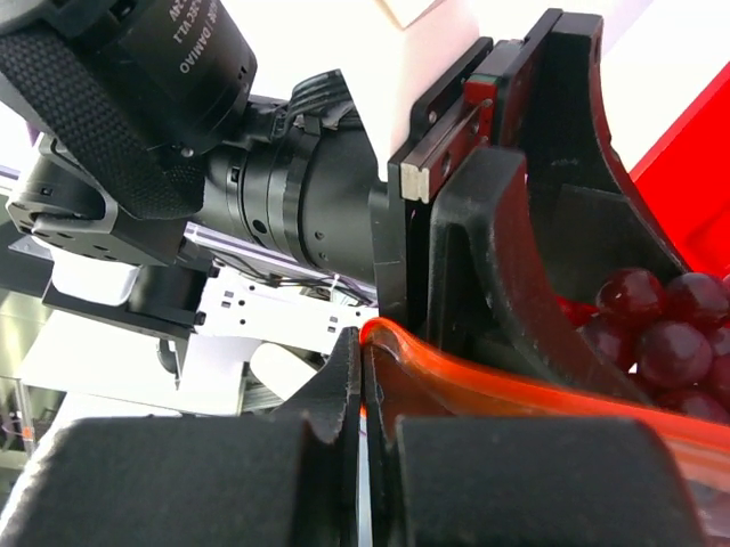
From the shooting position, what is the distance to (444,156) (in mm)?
101

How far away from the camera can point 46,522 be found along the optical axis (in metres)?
0.030

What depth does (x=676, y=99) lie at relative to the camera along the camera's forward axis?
0.406m

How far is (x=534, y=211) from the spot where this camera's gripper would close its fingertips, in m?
0.078

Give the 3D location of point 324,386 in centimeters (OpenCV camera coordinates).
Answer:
(-0.9, 2.3, 9.3)

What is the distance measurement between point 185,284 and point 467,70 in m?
0.369

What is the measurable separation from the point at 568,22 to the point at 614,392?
0.346 feet

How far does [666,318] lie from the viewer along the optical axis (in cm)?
15.1

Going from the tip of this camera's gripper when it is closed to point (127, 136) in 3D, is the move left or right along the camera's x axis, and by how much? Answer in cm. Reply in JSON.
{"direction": "left", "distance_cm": 6.7}

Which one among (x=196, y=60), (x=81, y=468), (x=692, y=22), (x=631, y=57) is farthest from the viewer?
(x=631, y=57)

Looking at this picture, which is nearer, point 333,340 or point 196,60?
point 196,60

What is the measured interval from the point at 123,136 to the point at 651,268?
0.178 metres

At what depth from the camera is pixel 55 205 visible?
0.567 ft

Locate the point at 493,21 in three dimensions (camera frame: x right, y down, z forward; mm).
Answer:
(146, -304, 523)

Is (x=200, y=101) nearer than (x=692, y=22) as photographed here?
Yes

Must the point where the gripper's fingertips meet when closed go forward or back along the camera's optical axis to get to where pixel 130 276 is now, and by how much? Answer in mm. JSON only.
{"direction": "forward", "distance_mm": 209}

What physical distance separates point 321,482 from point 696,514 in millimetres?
31

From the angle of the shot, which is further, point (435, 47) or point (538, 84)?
point (538, 84)

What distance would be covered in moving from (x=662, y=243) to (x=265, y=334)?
1.179 ft

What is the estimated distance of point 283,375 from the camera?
81.38 inches

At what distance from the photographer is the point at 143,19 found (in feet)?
0.348

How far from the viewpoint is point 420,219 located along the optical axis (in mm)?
108

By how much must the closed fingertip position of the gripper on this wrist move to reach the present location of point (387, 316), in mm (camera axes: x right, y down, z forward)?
(7, -8, -19)

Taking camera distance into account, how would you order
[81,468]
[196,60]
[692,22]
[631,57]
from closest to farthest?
[81,468]
[196,60]
[692,22]
[631,57]

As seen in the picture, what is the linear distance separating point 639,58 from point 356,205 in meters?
0.484

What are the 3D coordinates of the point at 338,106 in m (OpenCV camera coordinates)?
(-0.010, -0.057, 0.147)

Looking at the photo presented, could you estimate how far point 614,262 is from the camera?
16.3cm
